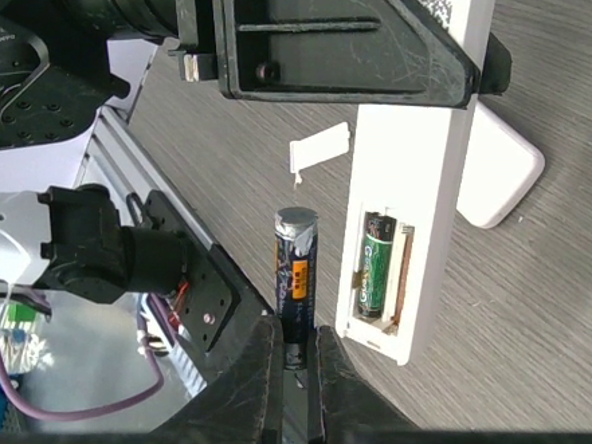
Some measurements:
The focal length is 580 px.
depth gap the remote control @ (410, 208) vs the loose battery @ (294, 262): 8.2 centimeters
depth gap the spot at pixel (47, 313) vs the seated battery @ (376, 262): 62.2 centimeters
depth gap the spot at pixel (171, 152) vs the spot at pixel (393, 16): 45.9 centimeters
